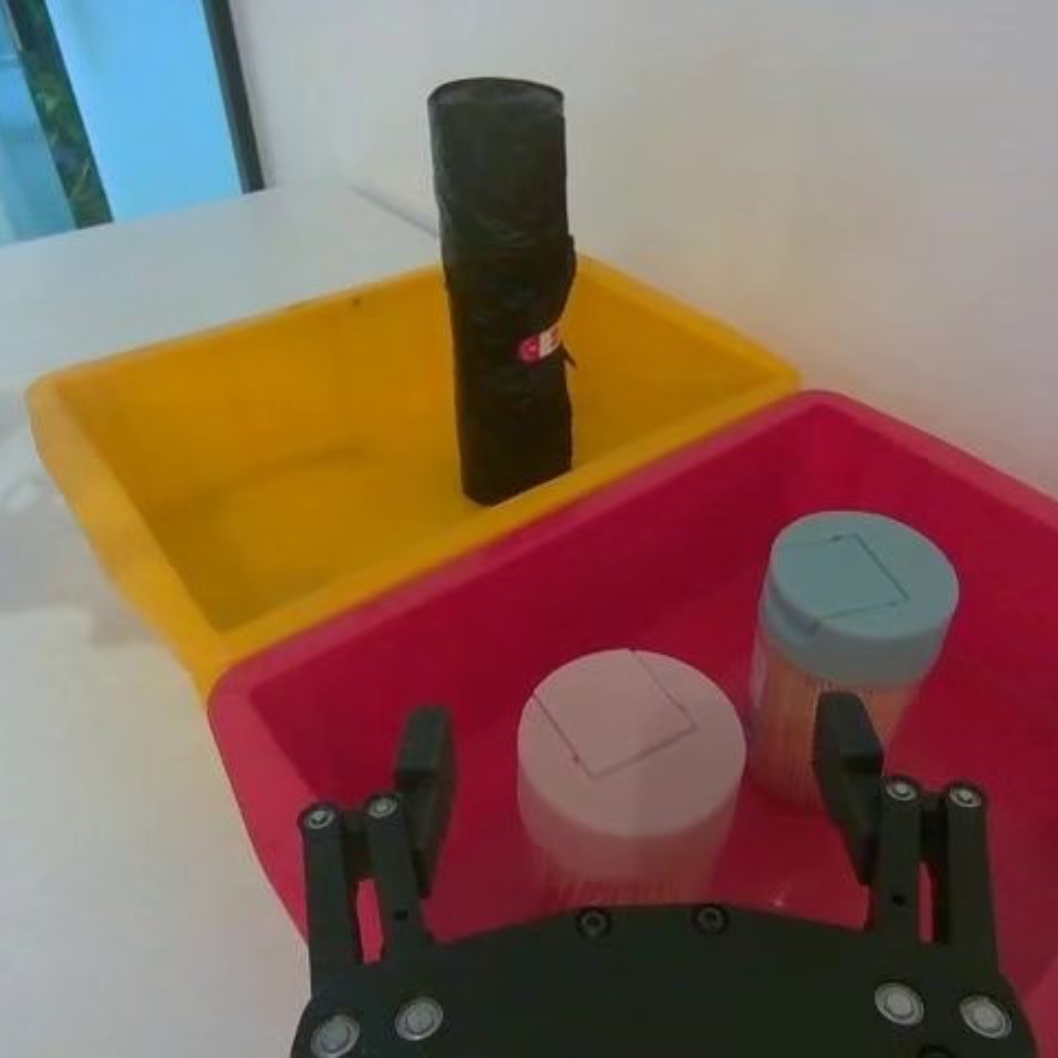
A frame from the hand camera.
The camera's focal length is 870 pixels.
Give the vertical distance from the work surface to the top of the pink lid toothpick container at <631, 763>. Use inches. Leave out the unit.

3.3

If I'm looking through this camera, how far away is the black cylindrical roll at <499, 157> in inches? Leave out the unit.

11.0

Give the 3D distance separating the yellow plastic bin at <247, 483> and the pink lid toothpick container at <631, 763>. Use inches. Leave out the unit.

10.6

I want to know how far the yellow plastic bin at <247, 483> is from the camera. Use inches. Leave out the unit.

15.3

